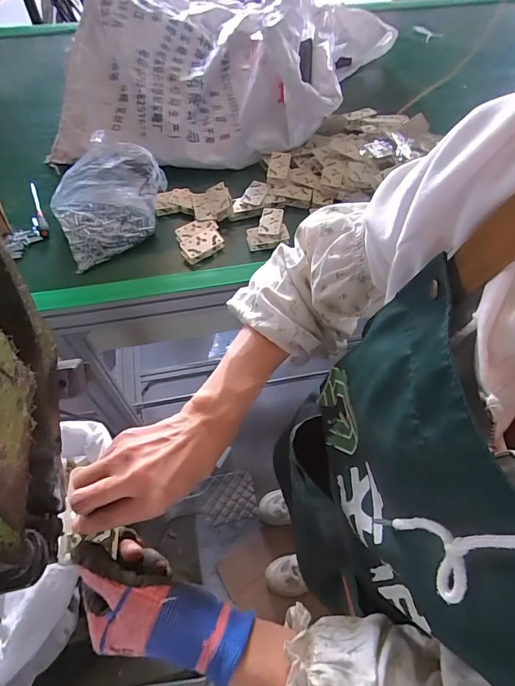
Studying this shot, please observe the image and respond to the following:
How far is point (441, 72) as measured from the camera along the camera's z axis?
134.7cm

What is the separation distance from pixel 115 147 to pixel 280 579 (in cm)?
119.6

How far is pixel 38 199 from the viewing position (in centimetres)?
88.0

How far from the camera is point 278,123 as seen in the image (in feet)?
3.15

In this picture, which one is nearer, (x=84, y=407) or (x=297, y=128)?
(x=297, y=128)

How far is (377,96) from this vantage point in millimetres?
1260

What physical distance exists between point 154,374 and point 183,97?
0.86m

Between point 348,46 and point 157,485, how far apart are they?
1.25m

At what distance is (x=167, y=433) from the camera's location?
332 mm

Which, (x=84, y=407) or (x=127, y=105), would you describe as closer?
(x=127, y=105)

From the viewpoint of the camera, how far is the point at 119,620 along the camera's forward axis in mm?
299

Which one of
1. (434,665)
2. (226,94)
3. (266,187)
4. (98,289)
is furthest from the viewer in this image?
(226,94)

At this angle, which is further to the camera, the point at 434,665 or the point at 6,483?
the point at 434,665

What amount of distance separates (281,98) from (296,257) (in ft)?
2.38

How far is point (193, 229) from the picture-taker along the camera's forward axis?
80.0 centimetres

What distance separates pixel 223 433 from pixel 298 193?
66.3cm

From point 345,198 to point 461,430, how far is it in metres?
0.76

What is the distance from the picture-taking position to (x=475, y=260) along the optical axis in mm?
227

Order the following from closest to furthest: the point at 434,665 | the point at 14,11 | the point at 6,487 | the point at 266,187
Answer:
the point at 6,487 < the point at 434,665 < the point at 266,187 < the point at 14,11

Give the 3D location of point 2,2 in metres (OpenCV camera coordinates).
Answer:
(-0.973, -1.299, 1.562)

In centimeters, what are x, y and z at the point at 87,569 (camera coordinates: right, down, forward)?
(-13.0, 17.3, 31.3)

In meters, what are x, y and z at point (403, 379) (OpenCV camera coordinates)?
(0.093, 0.023, 0.262)

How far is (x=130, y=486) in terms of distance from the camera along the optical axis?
0.30 meters
